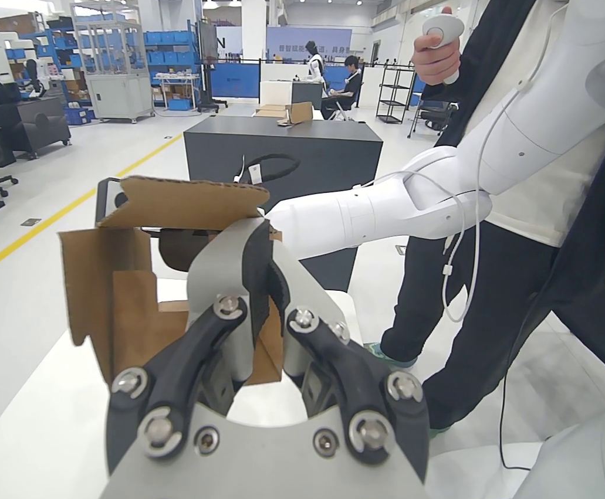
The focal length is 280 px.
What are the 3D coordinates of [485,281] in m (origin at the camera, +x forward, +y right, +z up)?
(0.682, 0.416, -0.072)

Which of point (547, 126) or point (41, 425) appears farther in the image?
point (41, 425)

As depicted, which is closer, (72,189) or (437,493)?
(437,493)

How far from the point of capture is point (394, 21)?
20.413 ft

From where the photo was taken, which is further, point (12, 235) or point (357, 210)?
point (12, 235)

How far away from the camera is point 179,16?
5023mm

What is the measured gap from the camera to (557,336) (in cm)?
154.2

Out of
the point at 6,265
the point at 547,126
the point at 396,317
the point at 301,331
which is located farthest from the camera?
the point at 6,265

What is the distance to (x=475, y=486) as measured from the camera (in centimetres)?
66.3

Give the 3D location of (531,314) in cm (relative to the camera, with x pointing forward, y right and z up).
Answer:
(65.5, 50.3, -14.2)

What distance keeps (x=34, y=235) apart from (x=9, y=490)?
7.410ft

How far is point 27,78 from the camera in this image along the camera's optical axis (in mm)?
3070

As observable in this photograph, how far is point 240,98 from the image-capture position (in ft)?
19.948

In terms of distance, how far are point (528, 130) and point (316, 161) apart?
794 millimetres

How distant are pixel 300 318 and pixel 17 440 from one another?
1.818 feet

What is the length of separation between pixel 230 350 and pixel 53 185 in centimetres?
357.7

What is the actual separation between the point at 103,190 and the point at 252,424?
15.22 inches

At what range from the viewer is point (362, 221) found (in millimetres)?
372

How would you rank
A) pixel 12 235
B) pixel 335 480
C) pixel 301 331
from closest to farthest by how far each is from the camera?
pixel 335 480
pixel 301 331
pixel 12 235

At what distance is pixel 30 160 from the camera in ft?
10.014

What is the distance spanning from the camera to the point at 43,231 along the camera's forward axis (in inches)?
72.99

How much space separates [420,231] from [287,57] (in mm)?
7105

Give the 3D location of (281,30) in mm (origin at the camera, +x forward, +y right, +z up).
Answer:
(6025, -447, 4880)
